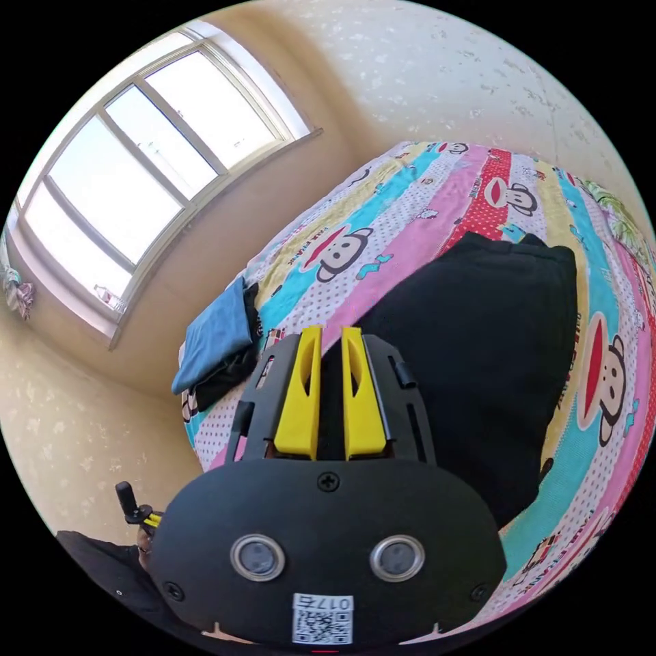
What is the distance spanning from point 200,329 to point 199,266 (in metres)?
0.572

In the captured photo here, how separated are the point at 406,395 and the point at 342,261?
1.278ft

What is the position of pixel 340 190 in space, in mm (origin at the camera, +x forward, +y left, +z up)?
(614, -62, 554)

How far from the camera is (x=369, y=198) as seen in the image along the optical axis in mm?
503

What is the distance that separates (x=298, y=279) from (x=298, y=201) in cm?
80.7

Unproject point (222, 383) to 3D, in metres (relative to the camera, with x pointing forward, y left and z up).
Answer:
(0.365, 0.214, -0.100)

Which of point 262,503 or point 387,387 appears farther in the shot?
point 387,387

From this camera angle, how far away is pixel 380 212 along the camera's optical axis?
1.444ft

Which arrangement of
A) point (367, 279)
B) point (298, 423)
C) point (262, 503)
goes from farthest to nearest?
point (367, 279)
point (298, 423)
point (262, 503)

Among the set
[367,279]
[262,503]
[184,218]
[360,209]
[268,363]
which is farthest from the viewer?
[184,218]

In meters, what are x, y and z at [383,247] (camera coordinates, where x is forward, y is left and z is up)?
(0.373, -0.124, 0.187)

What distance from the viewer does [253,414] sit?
0.226 feet

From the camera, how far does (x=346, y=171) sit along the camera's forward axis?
0.997 meters

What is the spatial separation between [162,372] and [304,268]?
1142mm

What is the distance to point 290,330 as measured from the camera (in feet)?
1.264

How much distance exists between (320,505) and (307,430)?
0.090ft

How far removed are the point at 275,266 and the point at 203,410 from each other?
42.7cm

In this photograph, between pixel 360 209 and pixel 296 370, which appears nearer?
pixel 296 370

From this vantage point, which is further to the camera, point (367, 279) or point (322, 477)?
point (367, 279)

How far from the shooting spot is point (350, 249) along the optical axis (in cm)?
42.0

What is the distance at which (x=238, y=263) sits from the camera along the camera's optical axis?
0.934 m

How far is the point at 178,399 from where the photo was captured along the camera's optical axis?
1.105 m

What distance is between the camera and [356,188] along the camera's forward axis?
0.570 m
